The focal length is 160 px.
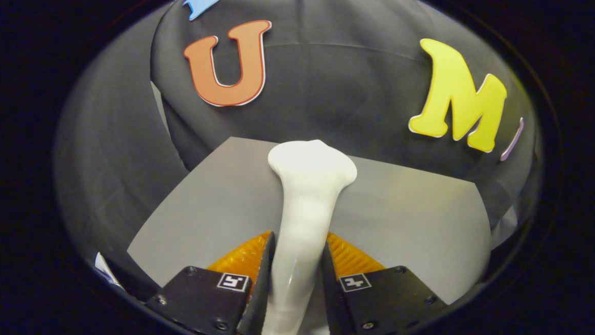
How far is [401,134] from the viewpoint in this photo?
356 mm

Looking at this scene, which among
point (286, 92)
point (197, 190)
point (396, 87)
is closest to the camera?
point (197, 190)

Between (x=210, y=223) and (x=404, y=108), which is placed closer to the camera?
(x=210, y=223)

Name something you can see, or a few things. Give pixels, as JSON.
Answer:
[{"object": "pale scrap", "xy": [103, 269]}, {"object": "white garment steamer", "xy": [305, 208]}]

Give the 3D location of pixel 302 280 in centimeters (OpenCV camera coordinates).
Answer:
(0.3, 8.6, 8.4)

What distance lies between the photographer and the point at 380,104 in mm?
330

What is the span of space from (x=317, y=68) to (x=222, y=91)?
271 mm

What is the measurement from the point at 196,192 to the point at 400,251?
0.23 metres

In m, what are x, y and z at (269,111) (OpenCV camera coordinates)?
(-0.076, -0.174, 0.415)

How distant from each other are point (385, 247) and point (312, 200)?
0.284 feet

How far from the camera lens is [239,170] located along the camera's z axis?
0.661 feet

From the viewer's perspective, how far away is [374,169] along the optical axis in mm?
209

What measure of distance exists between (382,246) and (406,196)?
8.8cm

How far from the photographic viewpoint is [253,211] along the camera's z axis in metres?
0.15

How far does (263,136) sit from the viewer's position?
0.48 m

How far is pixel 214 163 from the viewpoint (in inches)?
8.50

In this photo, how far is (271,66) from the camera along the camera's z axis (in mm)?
323
